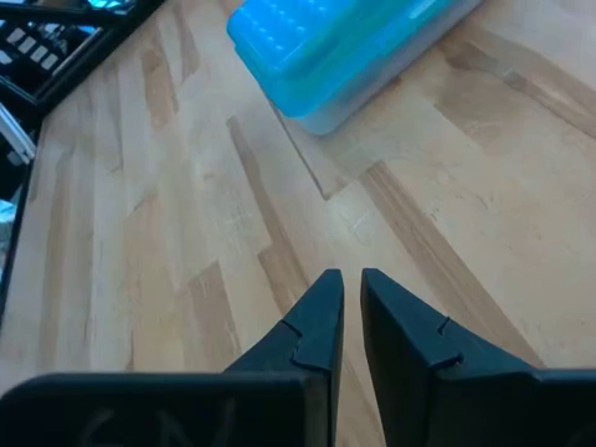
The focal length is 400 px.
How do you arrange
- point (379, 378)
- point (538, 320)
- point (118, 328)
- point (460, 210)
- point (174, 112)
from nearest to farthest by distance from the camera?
point (379, 378) → point (538, 320) → point (460, 210) → point (118, 328) → point (174, 112)

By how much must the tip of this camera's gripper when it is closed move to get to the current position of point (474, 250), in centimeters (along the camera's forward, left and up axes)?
(7.8, -6.7, 0.6)

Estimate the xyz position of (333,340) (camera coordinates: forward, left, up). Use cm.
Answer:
(6.7, -0.6, -2.0)

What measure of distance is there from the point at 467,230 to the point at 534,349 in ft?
0.203

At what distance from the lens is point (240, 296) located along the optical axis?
0.852 feet

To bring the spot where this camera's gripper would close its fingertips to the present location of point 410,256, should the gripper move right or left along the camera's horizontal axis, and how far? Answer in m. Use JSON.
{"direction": "right", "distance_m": 0.041}

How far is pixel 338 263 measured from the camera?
0.747ft

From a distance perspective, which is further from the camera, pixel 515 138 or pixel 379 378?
pixel 515 138

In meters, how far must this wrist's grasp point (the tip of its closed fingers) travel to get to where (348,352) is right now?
0.102

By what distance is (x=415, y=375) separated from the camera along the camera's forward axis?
65 mm

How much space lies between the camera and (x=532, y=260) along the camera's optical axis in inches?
6.69

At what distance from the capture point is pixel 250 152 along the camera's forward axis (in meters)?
0.327

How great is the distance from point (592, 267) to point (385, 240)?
95 mm

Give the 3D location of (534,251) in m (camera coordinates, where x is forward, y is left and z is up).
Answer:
(0.171, -0.104, -0.012)

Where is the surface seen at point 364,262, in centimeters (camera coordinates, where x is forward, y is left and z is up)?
(21.8, -3.6, -2.1)

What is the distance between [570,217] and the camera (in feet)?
0.552

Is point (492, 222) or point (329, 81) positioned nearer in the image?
point (492, 222)

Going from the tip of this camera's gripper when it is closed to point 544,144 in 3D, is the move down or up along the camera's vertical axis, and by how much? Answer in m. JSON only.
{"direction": "up", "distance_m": 0.057}

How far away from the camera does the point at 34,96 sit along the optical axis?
729 millimetres

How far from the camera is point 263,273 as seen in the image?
0.843ft

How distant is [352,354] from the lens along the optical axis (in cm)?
19.8

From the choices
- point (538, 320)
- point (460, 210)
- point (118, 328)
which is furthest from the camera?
point (118, 328)

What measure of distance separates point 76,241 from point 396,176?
34.8 cm

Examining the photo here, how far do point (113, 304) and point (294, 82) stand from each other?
0.229 metres

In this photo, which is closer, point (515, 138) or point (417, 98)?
point (515, 138)

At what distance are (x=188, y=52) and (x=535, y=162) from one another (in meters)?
0.432
